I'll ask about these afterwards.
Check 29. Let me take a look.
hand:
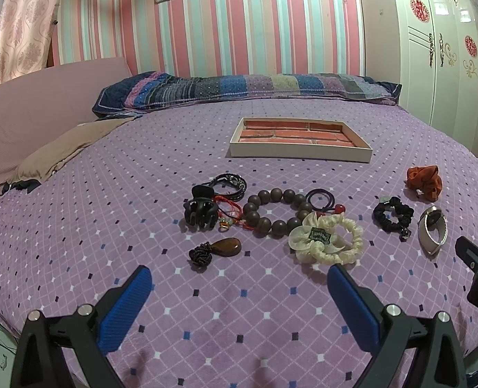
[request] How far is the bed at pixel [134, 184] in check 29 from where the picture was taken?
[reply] around 0.397 metres
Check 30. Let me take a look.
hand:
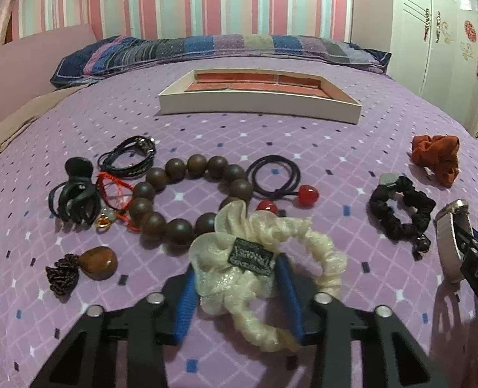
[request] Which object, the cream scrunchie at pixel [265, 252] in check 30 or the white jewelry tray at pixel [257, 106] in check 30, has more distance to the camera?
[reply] the white jewelry tray
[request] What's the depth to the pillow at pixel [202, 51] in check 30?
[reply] around 0.934 metres
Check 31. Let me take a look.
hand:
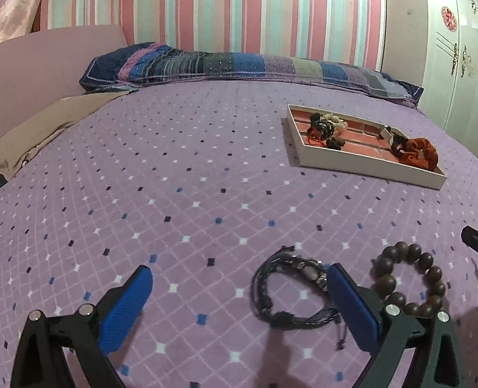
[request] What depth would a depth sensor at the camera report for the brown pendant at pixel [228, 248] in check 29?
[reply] around 0.245 metres
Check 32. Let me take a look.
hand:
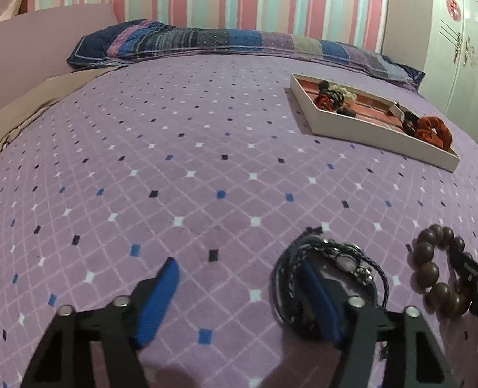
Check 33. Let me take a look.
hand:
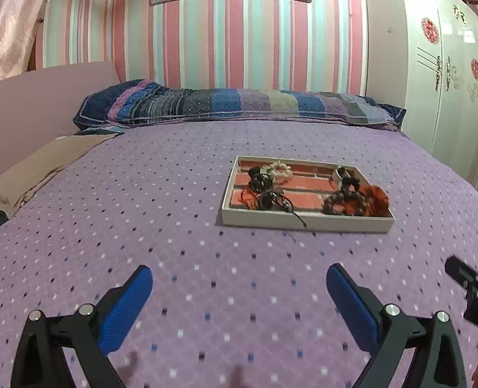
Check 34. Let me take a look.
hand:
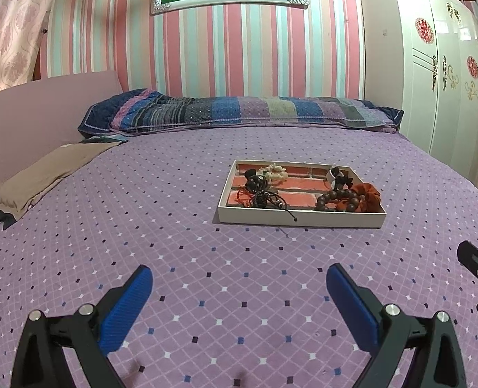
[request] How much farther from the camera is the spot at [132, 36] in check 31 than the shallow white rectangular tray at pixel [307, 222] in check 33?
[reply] 0.932 metres
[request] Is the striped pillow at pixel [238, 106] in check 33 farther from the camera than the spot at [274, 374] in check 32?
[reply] yes
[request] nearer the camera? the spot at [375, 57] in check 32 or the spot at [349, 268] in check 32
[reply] the spot at [349, 268] in check 32
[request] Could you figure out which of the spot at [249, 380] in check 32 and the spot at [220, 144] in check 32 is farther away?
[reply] the spot at [220, 144] in check 32
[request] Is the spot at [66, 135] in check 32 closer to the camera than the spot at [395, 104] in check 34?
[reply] yes
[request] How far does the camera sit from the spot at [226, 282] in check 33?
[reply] around 0.263 metres
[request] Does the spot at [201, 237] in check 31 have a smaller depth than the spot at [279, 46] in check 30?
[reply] yes
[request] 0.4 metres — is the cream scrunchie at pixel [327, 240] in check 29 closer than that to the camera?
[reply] yes
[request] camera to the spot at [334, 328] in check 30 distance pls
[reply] around 0.055 metres
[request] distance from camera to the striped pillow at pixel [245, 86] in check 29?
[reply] around 1.181 metres
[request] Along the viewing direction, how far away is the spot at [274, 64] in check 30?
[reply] around 0.740 metres
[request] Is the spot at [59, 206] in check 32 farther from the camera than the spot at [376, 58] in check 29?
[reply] no
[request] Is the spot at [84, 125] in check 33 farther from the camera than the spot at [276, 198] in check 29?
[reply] yes
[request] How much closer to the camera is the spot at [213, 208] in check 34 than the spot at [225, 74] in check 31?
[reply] 0.534 metres
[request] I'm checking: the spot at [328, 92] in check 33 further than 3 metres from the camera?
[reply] no
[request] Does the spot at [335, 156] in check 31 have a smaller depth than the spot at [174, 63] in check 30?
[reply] yes
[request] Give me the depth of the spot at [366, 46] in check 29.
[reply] around 1.349 metres
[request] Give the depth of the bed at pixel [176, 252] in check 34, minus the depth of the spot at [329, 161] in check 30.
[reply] 0.113 metres
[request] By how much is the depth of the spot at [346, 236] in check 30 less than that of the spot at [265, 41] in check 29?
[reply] 1.366 metres
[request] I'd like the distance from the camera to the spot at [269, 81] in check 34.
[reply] around 1.603 metres
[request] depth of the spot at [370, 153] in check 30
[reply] around 0.222 metres
